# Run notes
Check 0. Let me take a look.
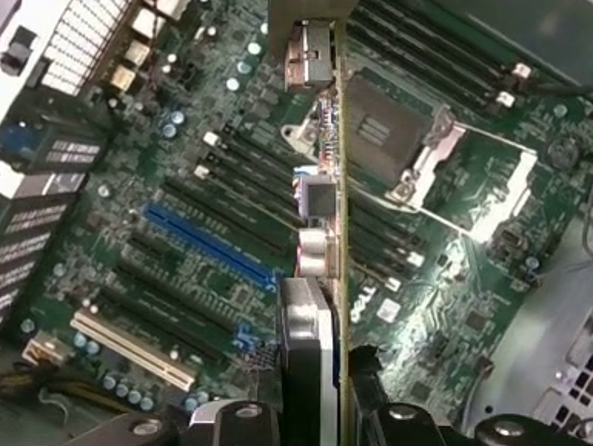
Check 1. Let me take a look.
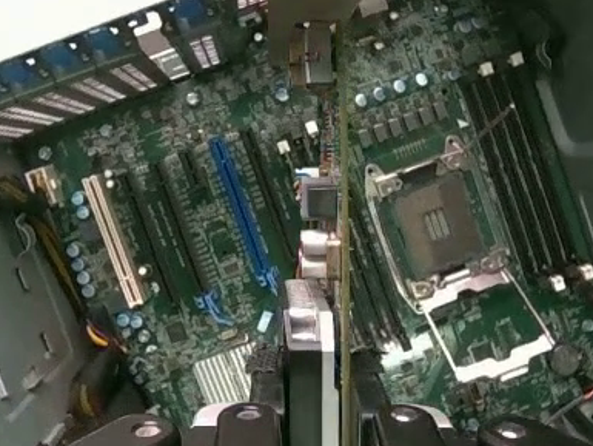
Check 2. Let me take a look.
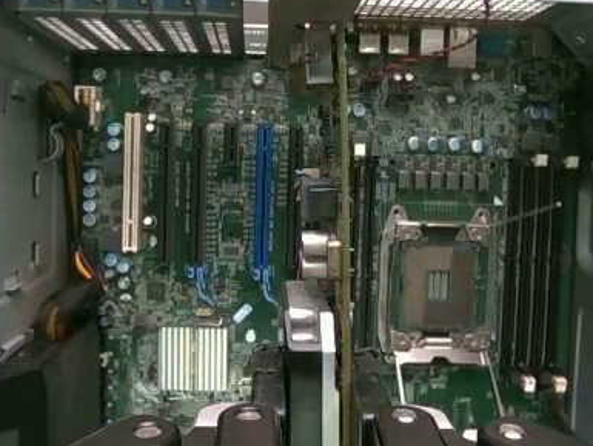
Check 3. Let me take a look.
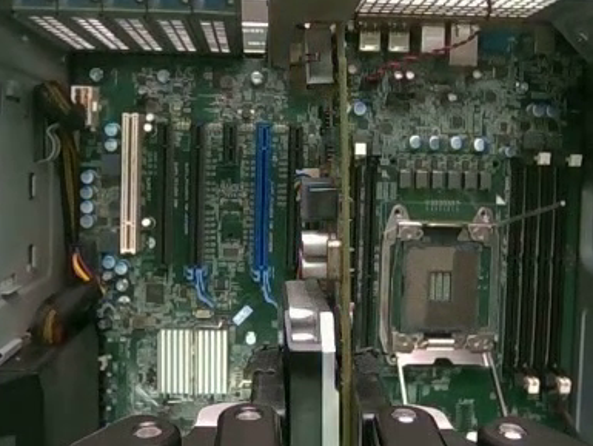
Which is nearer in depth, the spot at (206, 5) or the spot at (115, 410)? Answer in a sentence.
The closer one is the spot at (206, 5).

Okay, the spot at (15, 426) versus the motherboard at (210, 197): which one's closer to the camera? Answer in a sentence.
The spot at (15, 426) is closest.

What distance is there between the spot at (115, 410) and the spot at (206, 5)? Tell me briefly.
Around 26.0 cm.

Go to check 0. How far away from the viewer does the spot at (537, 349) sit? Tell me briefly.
42.4 cm from the camera.

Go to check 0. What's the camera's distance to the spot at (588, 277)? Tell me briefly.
Somewhere near 42.0 cm.

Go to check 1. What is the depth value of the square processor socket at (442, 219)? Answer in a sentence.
It's 39.7 cm away.

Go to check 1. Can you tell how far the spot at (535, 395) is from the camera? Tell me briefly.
Depth: 41.3 cm.

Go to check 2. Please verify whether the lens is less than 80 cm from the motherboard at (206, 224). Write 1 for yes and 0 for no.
1

